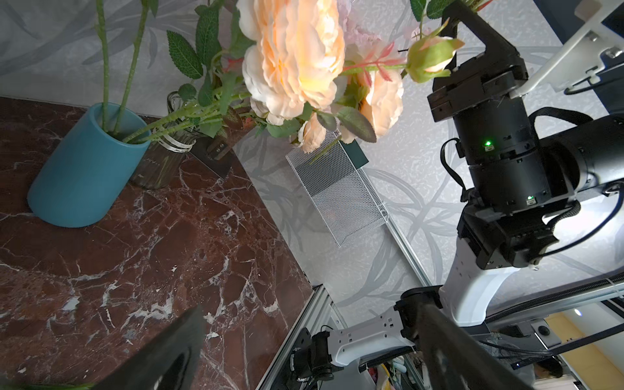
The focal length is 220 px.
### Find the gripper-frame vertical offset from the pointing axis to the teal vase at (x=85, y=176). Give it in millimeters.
30 millimeters down

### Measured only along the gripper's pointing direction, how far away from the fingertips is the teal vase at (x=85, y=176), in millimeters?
224 millimeters

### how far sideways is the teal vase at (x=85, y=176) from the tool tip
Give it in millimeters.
319 millimeters to the left

